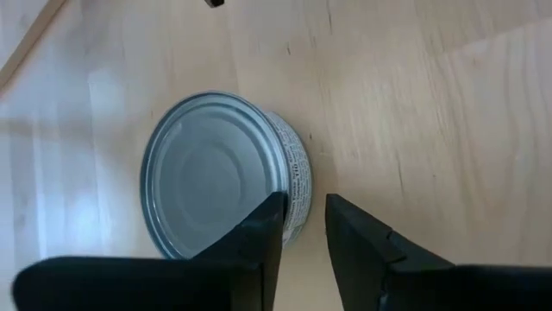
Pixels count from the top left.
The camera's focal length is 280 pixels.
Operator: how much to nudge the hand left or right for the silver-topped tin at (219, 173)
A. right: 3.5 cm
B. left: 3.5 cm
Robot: B.
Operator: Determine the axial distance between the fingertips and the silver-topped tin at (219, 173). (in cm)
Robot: 1.4 cm
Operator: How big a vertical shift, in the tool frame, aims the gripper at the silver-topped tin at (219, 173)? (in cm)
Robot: up: 0.8 cm
